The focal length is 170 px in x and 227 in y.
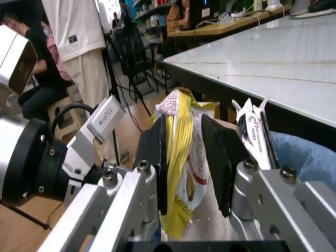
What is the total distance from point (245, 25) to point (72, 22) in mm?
1183

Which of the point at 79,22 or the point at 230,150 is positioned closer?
the point at 230,150

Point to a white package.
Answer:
(254, 136)

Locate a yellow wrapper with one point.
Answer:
(181, 157)

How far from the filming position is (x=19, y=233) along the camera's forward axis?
119.3cm

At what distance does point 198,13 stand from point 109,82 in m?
0.971

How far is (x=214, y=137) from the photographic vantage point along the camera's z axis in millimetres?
113

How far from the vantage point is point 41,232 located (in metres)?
1.161

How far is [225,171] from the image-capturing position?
0.294ft

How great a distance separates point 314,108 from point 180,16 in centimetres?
205.6

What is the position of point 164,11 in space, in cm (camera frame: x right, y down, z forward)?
(-3.0, -136.8, 270.9)

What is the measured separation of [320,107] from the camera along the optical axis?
201 mm

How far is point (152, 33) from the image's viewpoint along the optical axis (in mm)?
3247

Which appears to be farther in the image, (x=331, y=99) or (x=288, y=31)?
(x=288, y=31)

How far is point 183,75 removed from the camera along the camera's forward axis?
1.696 feet

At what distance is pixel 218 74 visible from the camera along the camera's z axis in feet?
1.258

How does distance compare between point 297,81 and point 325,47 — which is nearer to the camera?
point 297,81

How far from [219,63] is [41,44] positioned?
2209 mm

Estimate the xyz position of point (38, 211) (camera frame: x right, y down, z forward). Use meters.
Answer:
(-1.040, 0.522, 1.357)
